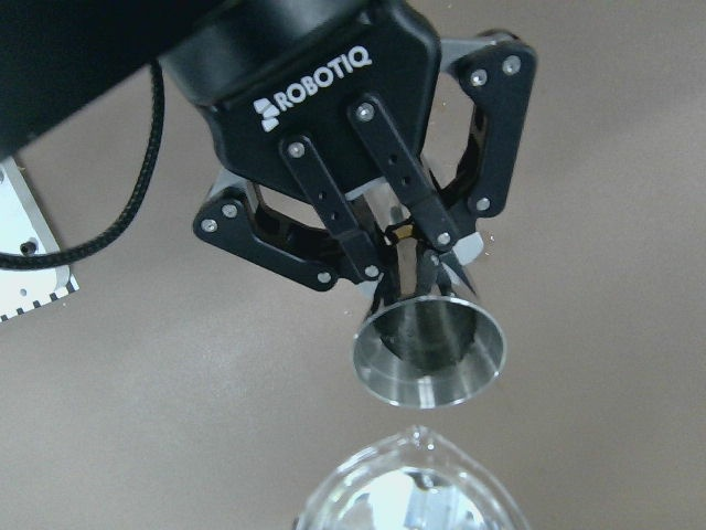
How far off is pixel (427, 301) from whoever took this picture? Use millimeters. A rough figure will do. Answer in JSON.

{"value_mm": 166}

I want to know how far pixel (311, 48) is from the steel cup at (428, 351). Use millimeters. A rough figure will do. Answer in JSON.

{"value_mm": 104}

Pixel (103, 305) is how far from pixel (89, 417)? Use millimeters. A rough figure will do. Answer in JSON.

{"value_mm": 113}

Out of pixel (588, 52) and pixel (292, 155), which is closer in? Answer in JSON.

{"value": "pixel (292, 155)"}

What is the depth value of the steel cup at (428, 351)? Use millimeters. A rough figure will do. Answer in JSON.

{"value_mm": 175}

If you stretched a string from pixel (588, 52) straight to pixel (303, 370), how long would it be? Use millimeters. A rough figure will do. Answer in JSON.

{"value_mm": 297}

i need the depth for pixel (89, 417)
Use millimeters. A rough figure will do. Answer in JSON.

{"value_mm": 459}

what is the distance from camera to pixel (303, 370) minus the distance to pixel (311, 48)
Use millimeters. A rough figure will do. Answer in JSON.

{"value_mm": 260}

